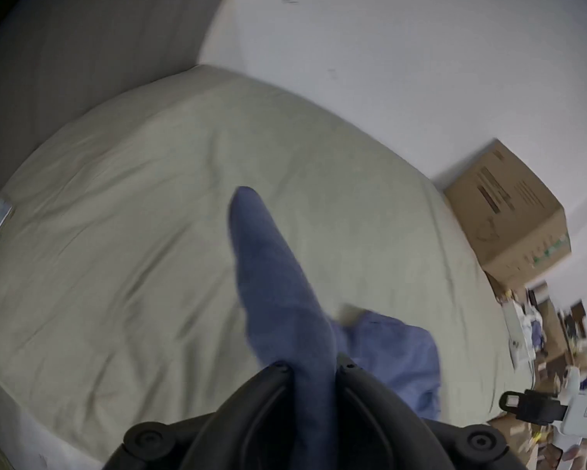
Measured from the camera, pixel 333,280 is 33.9 centimeters away.
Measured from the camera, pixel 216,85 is 66.7 centimeters away.
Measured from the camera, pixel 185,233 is 27.9 centimeters away.
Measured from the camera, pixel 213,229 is 30.3 centimeters away.
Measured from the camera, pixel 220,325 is 22.7 centimeters away.
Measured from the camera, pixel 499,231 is 69.2 centimeters away.
